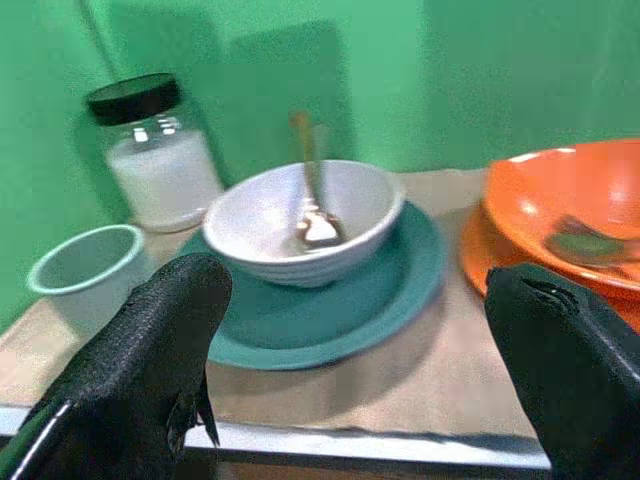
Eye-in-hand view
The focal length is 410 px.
How far into the scene is the spot at pixel (461, 306), counting from the camera? A rough figure will do. -> roughly 279 mm
Compute the depth of the spot at pixel (225, 206) in camera coordinates. A rough figure will do. -> roughly 337 mm
Could you estimate how far the spot at pixel (121, 191) is from the camera? A rough figure will do. -> roughly 463 mm
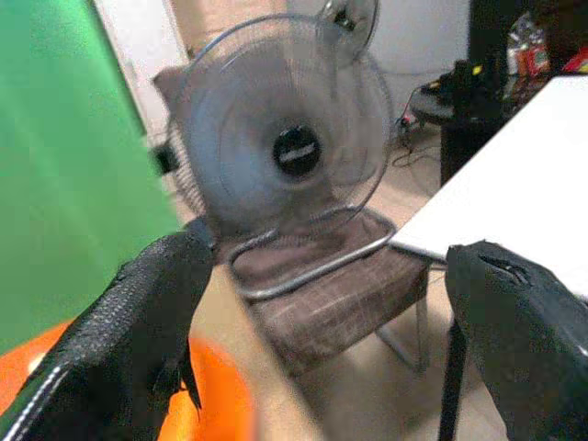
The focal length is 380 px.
How far into the scene is the spot at pixel (96, 76), counting from the camera? A rough figure will do. -> roughly 261 mm
Compute the depth of the spot at pixel (260, 35) in camera coordinates. A rough figure will do. -> roughly 602 mm
Could you estimate how far the spot at pixel (98, 81) is from the camera? A rough figure will do. -> roughly 262 mm
